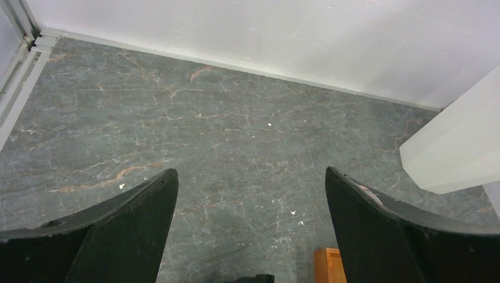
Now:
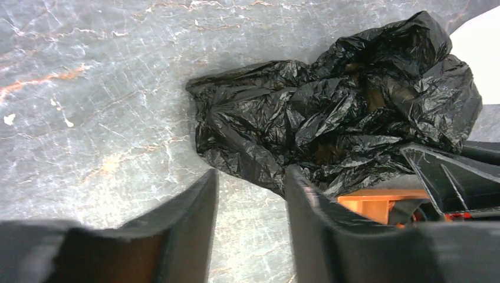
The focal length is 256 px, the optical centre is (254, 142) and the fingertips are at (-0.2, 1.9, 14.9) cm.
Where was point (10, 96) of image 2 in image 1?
[125, 174]
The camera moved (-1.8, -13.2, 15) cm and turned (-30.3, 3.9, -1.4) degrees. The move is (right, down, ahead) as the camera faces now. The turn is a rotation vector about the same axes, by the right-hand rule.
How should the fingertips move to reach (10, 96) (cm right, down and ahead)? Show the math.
Same point in image 1: (125, 174)
Lens distortion: small
Without the rotation = (125, 174) rotated by (30.3, -3.9, 1.4) degrees = (91, 27)
Shift in x = 91 − 10 = 81 px
Pixels from centre = 91 − 254 = -163 px
Depth = (focal length × move right − pixels from centre × move ahead) / shift = (256 × (-1.8) − (-163) × 15) / 81 = (-460.8 − (-2445)) / 81 = 1984.2 / 81 = 24.5 cm
Right of the camera ≈ -23.7 cm
Down from the camera ≈ -4.4 cm
From the fingertips = (right, down, depth) − fingertips = (-23.7, -4.4, 24.5) − (-0.2, 1.9, 14.9) = (-23.5, -6.3, 9.6) cm
Would the fingertips close on that exact spot? no
